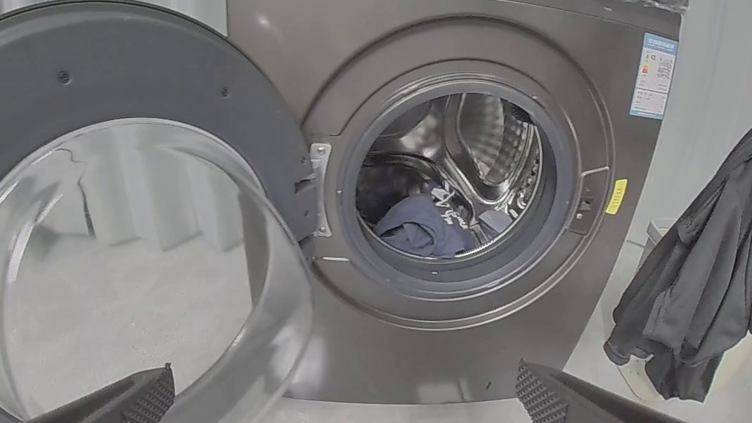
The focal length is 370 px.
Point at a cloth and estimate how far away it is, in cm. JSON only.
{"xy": [415, 228], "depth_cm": 62.2}
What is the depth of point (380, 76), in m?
0.424
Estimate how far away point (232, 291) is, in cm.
37.6
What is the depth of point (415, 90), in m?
0.422
